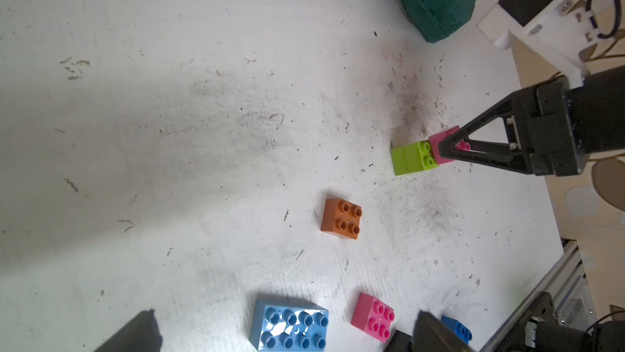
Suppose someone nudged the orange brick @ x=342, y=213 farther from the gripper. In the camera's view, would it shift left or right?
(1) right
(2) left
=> (1)
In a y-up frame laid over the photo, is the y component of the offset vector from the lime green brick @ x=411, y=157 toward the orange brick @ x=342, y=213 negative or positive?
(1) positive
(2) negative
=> (2)
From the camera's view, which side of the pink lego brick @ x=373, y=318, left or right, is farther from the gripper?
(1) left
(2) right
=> (2)
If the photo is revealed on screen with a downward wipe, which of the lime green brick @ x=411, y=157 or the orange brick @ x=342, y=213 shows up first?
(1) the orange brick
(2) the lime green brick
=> (2)
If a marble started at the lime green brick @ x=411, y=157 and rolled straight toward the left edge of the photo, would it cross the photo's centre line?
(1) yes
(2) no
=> (1)
